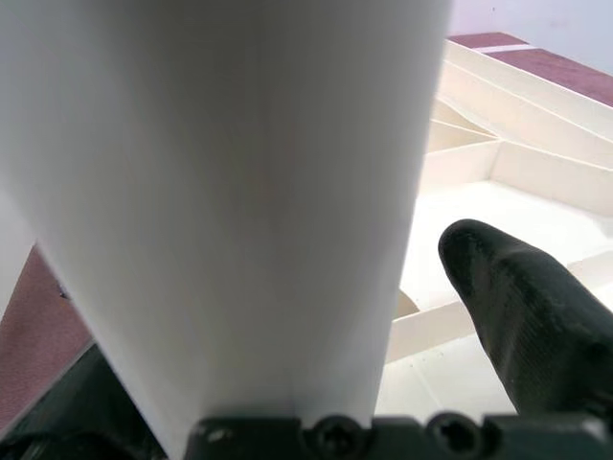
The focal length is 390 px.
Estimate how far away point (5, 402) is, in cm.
15.9
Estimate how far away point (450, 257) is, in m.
0.095
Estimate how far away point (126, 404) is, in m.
0.067
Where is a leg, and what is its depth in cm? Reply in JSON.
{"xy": [231, 192], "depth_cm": 4.5}
